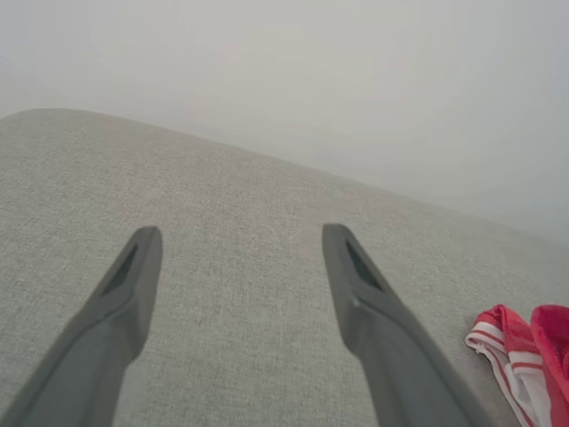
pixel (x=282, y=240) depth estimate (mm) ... 328
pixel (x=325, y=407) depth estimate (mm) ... 234
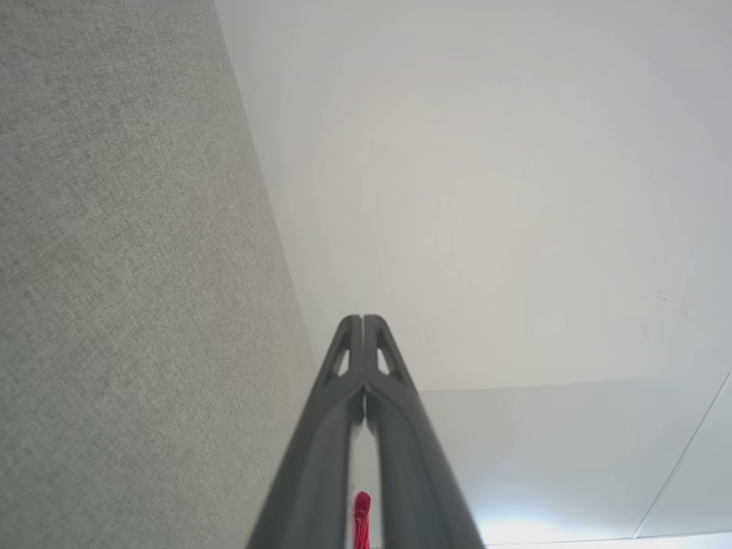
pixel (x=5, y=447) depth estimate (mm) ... 127
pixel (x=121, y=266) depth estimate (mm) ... 180
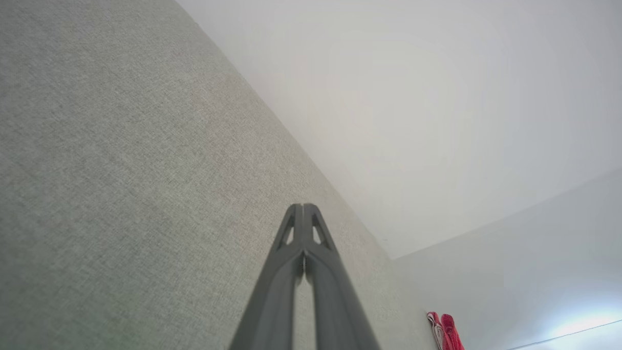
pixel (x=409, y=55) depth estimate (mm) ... 532
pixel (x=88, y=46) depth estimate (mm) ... 193
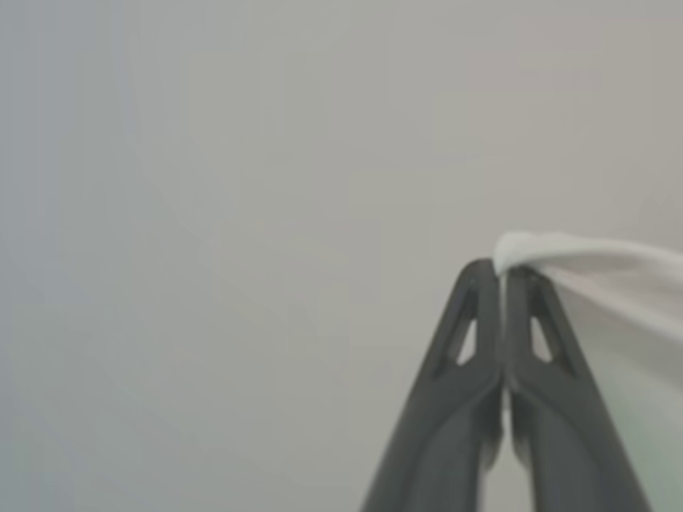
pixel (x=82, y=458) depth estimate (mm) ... 502
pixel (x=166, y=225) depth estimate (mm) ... 461
